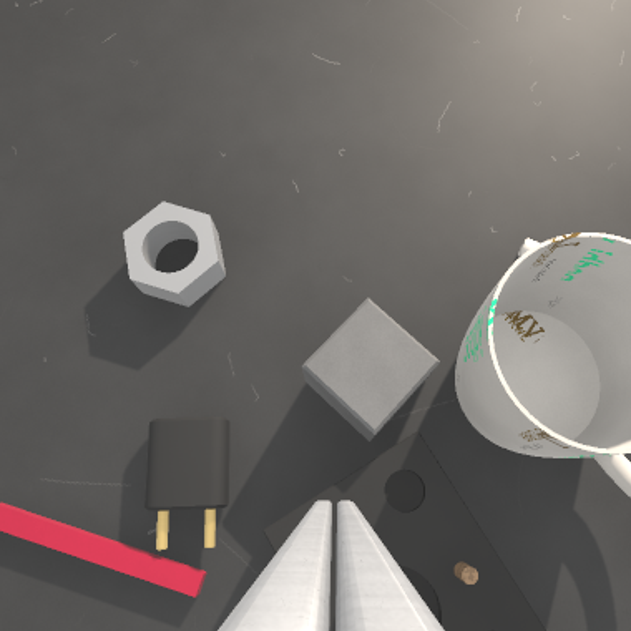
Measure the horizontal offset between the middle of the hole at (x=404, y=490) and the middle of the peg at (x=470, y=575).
roughly 35 mm
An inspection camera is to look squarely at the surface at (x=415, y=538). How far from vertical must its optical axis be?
roughly 0 deg
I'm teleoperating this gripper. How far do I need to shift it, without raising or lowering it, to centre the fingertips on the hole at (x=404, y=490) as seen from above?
roughly 27 mm
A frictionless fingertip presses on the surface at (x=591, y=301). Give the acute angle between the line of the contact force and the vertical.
roughly 86 deg
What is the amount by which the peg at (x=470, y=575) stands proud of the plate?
roughly 15 mm
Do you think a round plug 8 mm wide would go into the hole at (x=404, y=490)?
yes
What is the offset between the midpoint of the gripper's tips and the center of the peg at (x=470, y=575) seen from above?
roughly 54 mm
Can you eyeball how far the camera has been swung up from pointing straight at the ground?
roughly 16 deg
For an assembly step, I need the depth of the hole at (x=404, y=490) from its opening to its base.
roughly 6 mm
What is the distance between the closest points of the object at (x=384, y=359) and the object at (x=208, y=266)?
roughly 62 mm
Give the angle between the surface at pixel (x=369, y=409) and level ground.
roughly 1 deg
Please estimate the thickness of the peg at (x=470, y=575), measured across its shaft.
roughly 6 mm
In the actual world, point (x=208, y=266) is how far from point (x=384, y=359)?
roughly 88 mm
